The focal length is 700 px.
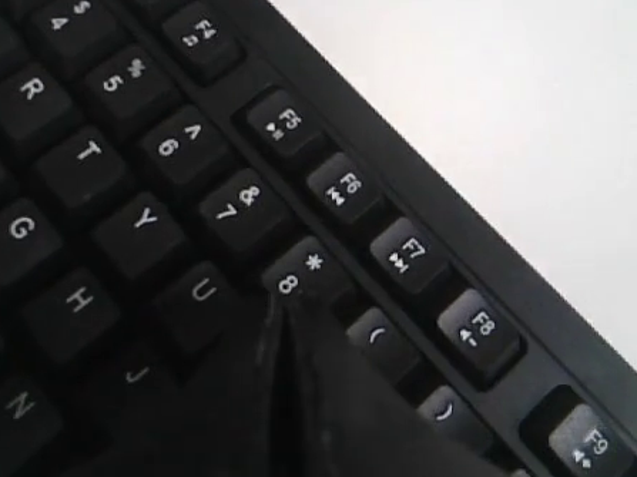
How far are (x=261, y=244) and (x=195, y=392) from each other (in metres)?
0.058

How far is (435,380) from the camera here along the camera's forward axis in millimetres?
136

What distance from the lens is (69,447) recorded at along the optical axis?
0.124m

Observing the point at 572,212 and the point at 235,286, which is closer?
the point at 235,286

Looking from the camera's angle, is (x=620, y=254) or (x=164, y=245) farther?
(x=620, y=254)

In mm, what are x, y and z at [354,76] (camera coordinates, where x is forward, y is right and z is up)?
(179, 9, 42)

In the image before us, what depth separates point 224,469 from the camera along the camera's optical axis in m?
0.065

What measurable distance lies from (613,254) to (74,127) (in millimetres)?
128

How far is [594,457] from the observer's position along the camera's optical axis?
0.435 feet

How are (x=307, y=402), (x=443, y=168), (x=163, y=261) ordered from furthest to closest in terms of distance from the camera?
(x=443, y=168)
(x=163, y=261)
(x=307, y=402)

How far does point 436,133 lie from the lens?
0.178 meters

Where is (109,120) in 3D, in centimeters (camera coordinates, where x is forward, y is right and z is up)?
(14.3, -4.4, 2.5)

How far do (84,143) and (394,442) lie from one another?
95 mm

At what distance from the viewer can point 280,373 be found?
3.98 inches

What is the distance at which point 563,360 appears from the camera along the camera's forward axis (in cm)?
14.1

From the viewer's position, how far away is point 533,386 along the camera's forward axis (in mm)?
139

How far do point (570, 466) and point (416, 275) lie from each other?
4.2 centimetres

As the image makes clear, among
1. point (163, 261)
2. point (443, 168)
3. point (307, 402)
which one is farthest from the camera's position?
point (443, 168)

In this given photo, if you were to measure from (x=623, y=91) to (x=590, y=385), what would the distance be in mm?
88

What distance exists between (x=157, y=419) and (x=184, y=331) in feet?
0.182

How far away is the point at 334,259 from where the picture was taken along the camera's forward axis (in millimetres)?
138

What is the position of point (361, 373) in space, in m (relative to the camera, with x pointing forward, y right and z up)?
(0.090, 0.005, -0.017)
